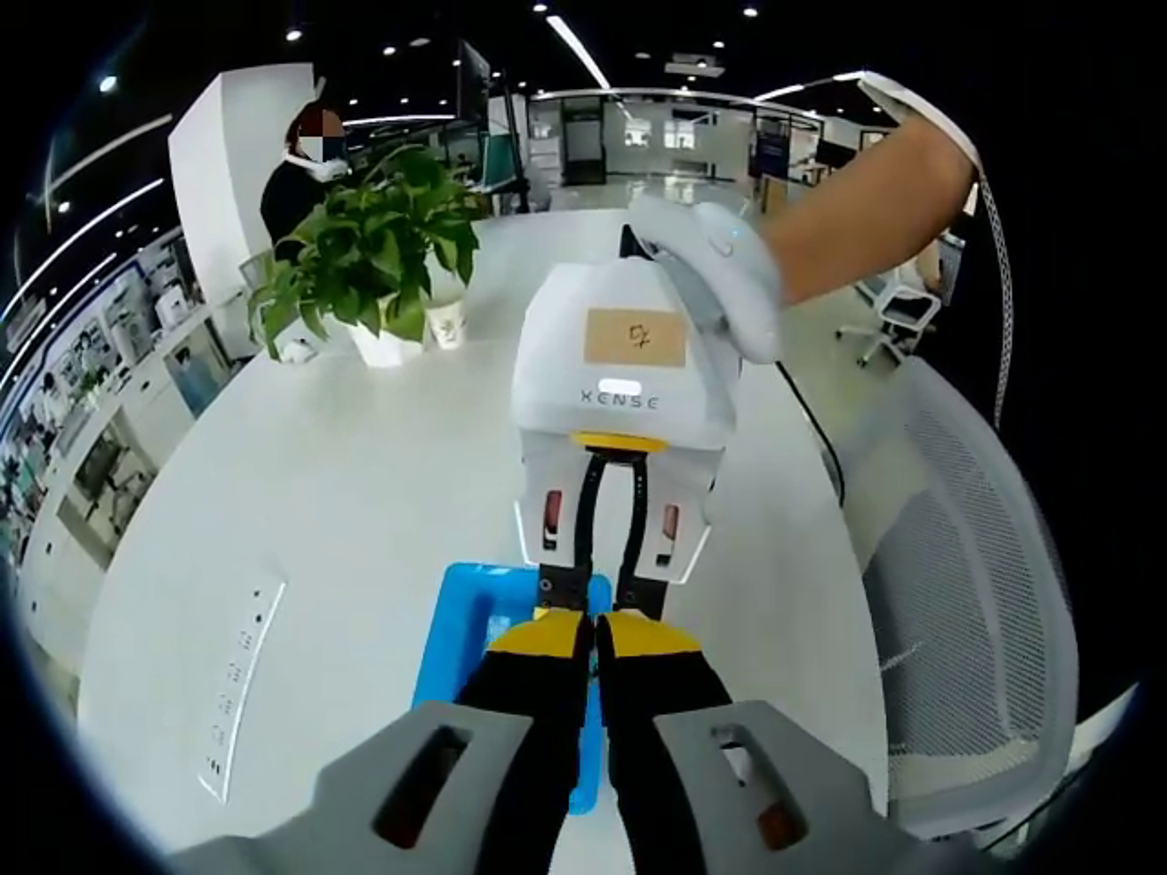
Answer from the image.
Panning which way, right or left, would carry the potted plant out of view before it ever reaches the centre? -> right
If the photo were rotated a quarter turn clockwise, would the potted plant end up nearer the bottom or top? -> top
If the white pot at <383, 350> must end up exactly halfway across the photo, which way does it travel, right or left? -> right
